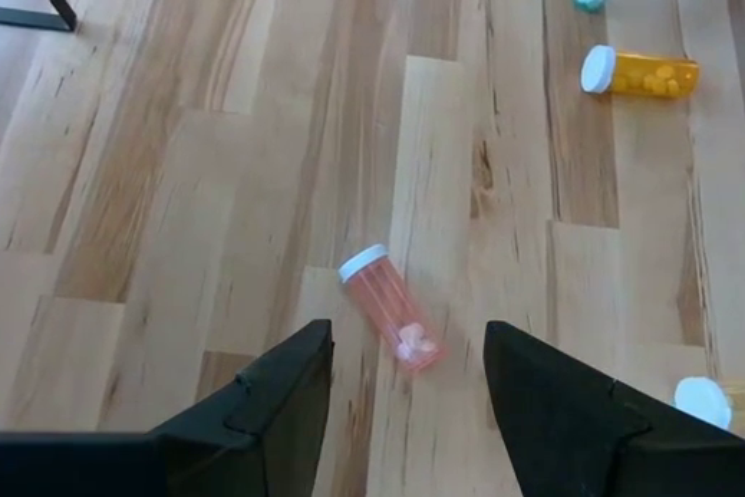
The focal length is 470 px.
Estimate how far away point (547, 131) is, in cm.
27.9
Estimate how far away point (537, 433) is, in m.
0.081
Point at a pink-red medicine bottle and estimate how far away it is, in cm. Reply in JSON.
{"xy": [376, 286], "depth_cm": 24.2}
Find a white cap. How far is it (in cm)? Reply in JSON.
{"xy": [702, 400], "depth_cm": 22.6}
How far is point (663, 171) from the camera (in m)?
0.276
